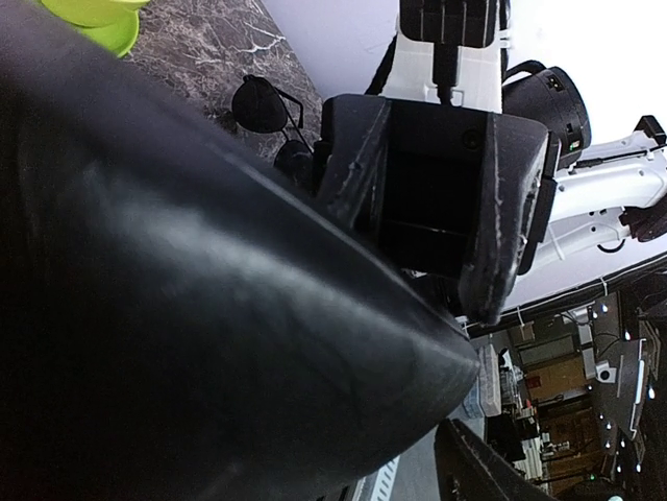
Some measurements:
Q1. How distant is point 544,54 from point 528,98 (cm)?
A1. about 47.3 centimetres

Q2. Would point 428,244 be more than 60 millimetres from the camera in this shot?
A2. yes

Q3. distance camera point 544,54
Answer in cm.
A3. about 47.4 centimetres

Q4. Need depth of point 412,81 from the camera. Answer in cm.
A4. about 13.5 centimetres

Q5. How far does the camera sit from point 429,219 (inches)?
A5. about 5.4 inches

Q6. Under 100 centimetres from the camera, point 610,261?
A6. yes

